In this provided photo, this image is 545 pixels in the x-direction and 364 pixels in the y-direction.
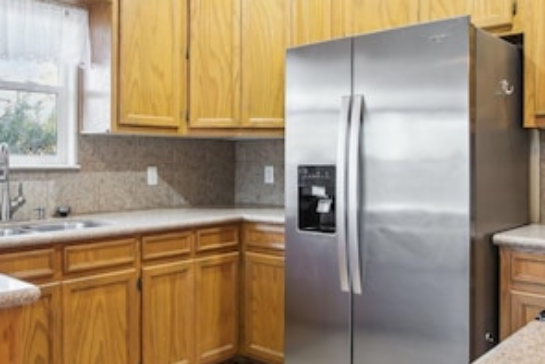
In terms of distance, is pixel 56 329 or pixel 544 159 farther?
pixel 544 159

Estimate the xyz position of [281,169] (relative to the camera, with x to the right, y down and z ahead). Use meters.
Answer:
(0.05, -0.09, 3.74)

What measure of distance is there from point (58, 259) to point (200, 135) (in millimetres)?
1227

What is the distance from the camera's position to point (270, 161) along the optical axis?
378 centimetres

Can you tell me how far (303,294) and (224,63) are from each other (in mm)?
1403

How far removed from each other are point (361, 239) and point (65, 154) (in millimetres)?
1694

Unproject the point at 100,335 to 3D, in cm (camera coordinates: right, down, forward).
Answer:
(-80, 71, 254)

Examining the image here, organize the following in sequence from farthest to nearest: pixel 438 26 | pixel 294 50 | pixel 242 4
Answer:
pixel 242 4 → pixel 294 50 → pixel 438 26

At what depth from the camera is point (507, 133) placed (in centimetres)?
257

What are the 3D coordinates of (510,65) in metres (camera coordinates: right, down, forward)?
(1.03, -0.51, 2.59)

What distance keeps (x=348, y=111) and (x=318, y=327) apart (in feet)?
3.35

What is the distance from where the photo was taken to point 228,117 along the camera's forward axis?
10.8 ft

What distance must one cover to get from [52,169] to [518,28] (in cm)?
238

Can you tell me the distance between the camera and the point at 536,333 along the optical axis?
107cm

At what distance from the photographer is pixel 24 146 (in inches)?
115

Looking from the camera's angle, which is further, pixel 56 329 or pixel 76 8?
pixel 76 8

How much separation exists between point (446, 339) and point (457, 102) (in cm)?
94

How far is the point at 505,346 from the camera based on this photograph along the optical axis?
39.8 inches

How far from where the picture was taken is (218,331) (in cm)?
310

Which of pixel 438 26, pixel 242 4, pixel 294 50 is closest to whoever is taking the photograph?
pixel 438 26

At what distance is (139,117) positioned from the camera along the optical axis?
302cm

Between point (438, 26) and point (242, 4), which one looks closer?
point (438, 26)

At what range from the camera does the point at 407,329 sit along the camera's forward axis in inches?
96.1
